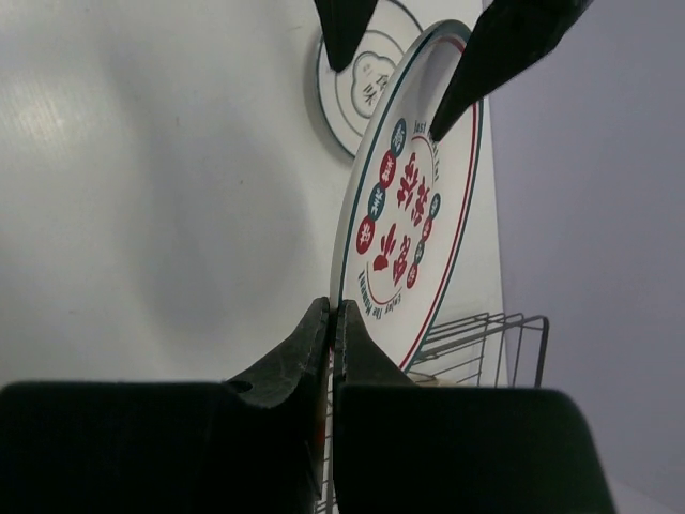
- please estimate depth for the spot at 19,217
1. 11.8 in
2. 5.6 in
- 1
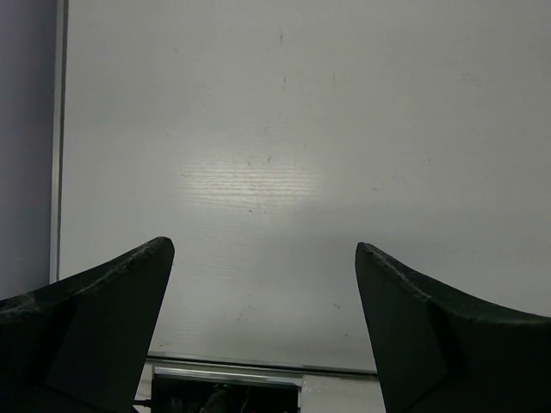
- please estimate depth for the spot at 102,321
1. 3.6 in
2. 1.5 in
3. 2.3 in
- 1
